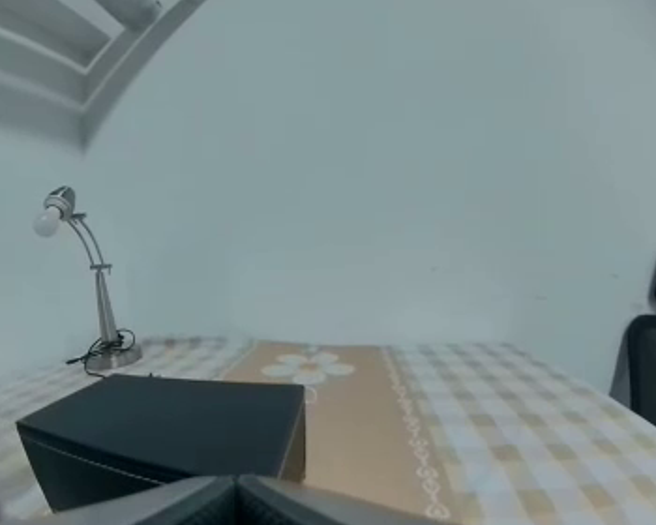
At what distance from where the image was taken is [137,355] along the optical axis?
1.820ft

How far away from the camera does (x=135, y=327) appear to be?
723 millimetres

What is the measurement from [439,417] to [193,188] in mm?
757

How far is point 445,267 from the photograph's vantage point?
697 mm

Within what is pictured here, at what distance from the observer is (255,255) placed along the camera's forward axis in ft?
2.34

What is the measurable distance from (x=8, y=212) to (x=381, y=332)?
103.9cm

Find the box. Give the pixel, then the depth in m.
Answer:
(171, 432), 0.122 m

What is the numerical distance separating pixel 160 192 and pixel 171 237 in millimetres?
142

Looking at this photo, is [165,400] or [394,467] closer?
[165,400]

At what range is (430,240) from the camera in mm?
700

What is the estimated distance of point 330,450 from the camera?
0.26 metres

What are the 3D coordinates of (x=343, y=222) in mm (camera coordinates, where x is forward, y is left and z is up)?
(708, -39, 96)

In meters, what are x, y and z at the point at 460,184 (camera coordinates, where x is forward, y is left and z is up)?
(0.701, -0.316, 0.189)

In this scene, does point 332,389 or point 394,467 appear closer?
point 394,467

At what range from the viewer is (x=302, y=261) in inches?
27.91

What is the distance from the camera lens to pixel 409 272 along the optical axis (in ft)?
2.29

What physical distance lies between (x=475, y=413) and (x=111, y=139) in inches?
45.09

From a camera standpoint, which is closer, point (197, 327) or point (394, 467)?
point (394, 467)
